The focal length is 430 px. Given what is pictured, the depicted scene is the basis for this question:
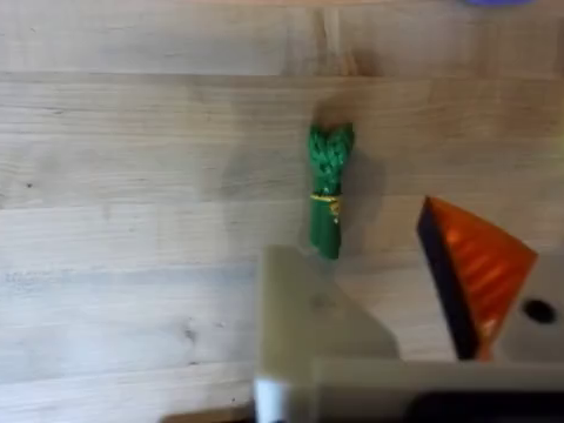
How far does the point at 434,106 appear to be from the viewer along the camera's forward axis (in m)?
0.35

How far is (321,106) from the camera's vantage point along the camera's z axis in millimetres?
330

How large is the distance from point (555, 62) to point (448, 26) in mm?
103

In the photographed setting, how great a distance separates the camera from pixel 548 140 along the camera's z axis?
0.37 meters

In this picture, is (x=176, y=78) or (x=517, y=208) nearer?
(x=176, y=78)

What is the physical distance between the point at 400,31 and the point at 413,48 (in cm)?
1.7

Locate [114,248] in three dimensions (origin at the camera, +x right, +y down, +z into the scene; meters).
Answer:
(-0.124, 0.028, 0.319)

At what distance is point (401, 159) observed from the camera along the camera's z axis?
0.35m

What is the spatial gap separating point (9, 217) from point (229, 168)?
0.519 ft

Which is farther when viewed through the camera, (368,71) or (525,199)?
(525,199)

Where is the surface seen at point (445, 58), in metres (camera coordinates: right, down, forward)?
(0.131, -0.123, 0.343)

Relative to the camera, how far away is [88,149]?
0.30 m

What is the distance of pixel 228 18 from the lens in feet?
1.02

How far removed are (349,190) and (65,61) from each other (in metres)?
0.23

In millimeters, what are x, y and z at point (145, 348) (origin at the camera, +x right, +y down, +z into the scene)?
(-107, 107, 335)

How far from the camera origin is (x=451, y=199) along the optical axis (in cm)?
36.1

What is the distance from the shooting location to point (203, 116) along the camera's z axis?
0.32m

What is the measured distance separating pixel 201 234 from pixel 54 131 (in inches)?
4.92

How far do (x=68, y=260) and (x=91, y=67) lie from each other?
0.455 feet

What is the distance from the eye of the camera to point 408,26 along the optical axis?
33.5 cm

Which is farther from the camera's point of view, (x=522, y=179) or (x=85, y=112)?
(x=522, y=179)
